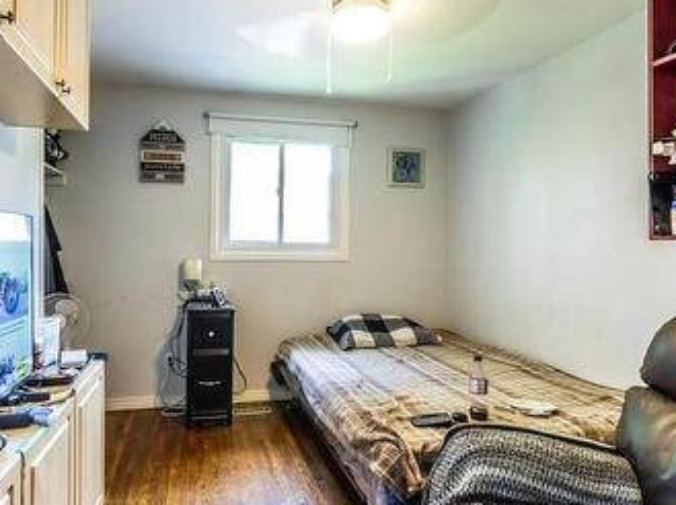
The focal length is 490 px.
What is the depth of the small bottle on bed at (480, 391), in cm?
231.3
